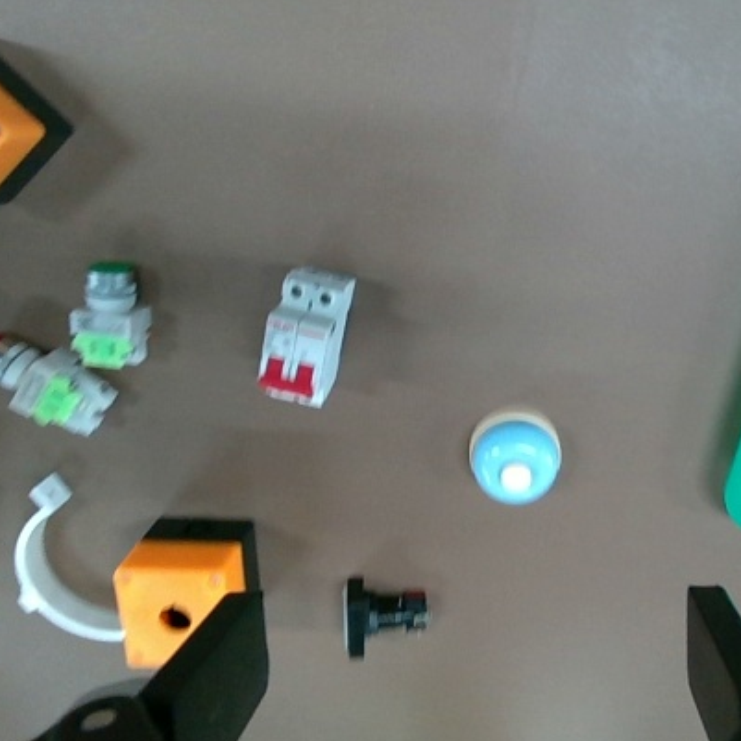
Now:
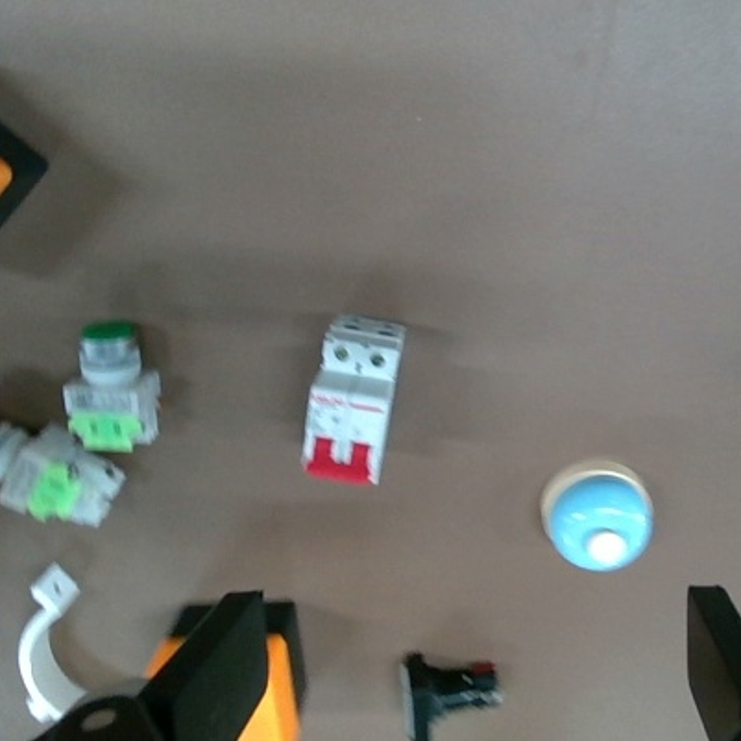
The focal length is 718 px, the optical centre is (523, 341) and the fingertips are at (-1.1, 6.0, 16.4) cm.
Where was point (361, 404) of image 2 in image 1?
[308, 330]
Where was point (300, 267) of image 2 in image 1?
[270, 224]
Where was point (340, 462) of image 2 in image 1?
[287, 380]
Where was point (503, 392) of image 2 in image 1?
[437, 342]
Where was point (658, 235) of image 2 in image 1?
[569, 214]
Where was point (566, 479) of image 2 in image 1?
[489, 422]
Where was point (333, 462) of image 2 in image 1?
[281, 379]
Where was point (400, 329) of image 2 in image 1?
[350, 280]
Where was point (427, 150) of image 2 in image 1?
[378, 134]
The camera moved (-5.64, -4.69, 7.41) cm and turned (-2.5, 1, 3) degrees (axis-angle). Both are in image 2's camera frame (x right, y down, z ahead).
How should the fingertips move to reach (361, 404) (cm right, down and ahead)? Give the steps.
Match in image 1: (308, 330)
Lens distortion: small
Without the rotation = (308, 330) rotated by (2.5, -1, -3) degrees = (293, 310)
Shift in y = 310 - 404 = -94 px
Pixels from centre = 310 - 341 = -31 px
Depth = (focal length × move down - pixels from centre × move ahead) / shift = (718 × (-4.69) - (-31) × 7.41) / (-94) = (-3367.42 - (-229.71)) / (-94) = -3137.71 / (-94) = 33.4 cm
Right of the camera = (x - centre x) × depth / focal length = (361 - 523) × 33.4 / 718 = -7.5 cm
Down from the camera = (y - centre y) × depth / focal length = (404 - 341) × 33.4 / 718 = 2.9 cm
Offset = (right, down, depth) - fingertips = (-7.5, 2.9, 33.4) - (-1.1, 6.0, 16.4) = (-6.4, -3.1, 17.0) cm
Between the fingers? no
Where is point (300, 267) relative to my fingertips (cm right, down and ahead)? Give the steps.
Match in image 1: (270, 224)
Lens distortion: small
Without the rotation = (270, 224) rotated by (2.5, -1, -3) degrees = (247, 205)
Shift in y = 205 - 267 = -62 px
Pixels from centre = 205 - 341 = -136 px
Depth = (focal length × move down - pixels from centre × move ahead) / shift = (718 × (-4.69) - (-136) × 7.41) / (-62) = (-3367.42 - (-1007.76)) / (-62) = -2359.66 / (-62) = 38.1 cm
Right of the camera = (x - centre x) × depth / focal length = (300 - 523) × 38.1 / 718 = -11.8 cm
Down from the camera = (y - centre y) × depth / focal length = (267 - 341) × 38.1 / 718 = -3.9 cm
Offset = (right, down, depth) - fingertips = (-11.8, -3.9, 38.1) - (-1.1, 6.0, 16.4) = (-10.7, -9.9, 21.7) cm
Between the fingers? no
